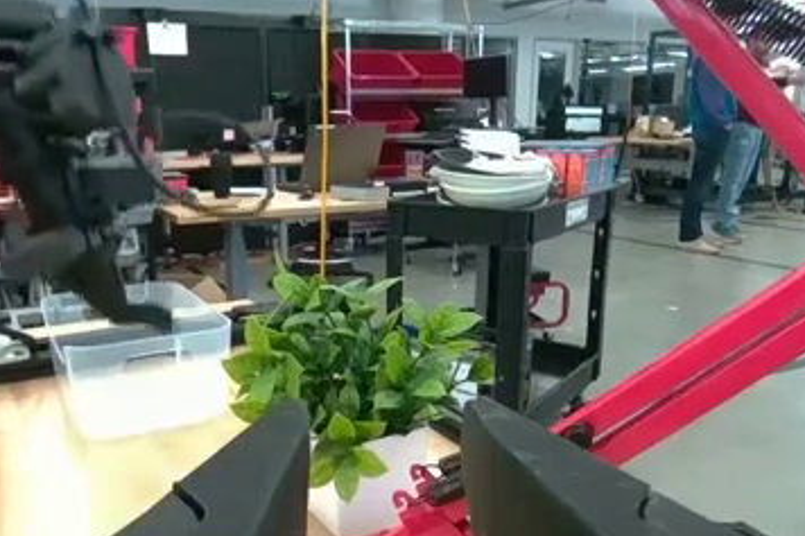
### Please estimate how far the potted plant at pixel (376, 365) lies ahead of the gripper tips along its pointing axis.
About 0.265 meters

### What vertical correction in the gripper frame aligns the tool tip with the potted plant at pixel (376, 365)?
0.116 meters down

